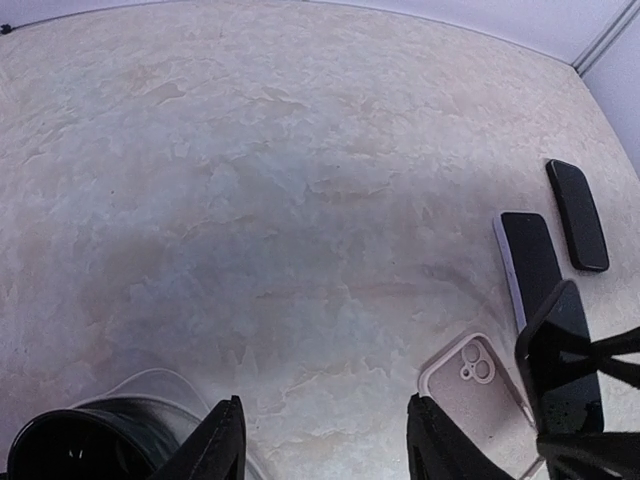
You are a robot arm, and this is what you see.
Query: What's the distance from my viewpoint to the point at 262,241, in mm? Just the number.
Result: 271
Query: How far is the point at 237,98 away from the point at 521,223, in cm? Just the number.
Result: 31.4
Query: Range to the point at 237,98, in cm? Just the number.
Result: 32.4
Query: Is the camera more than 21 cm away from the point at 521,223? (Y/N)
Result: Y
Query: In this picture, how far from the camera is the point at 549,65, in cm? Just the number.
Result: 53.6
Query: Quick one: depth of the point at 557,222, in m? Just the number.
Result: 0.356
